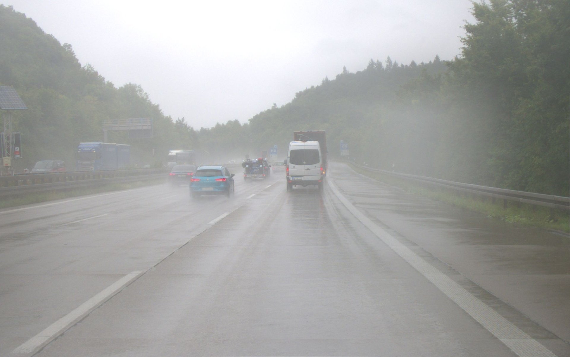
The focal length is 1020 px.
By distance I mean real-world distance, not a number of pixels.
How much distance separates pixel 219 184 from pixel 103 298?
31599 millimetres

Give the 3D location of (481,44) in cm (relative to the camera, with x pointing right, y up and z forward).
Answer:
(900, 587, 4623)

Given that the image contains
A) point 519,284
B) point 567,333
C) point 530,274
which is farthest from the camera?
point 530,274

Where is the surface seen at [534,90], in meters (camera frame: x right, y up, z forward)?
(11.21, 3.74, 45.32)

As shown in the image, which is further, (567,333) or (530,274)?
(530,274)

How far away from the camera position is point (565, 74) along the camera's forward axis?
3658 cm

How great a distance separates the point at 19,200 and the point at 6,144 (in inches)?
321

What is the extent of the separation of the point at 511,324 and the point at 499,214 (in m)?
19.4

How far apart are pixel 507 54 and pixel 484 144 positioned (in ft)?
33.2

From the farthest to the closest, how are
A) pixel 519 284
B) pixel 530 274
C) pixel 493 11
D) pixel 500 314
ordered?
pixel 493 11, pixel 530 274, pixel 519 284, pixel 500 314

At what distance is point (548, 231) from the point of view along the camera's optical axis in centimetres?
2249

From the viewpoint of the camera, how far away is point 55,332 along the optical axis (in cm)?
879

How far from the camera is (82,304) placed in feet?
34.3

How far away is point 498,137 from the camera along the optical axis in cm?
5451

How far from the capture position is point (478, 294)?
11.7 metres

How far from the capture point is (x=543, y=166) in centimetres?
4091

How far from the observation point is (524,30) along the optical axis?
45.6m

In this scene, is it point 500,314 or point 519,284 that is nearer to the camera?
point 500,314

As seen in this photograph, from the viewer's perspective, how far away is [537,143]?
4217 cm

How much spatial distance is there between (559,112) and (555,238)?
15369 mm

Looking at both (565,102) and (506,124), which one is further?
(506,124)

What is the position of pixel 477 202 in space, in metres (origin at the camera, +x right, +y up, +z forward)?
(6.63, -0.92, 34.70)

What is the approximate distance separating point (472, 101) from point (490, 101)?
1921 millimetres
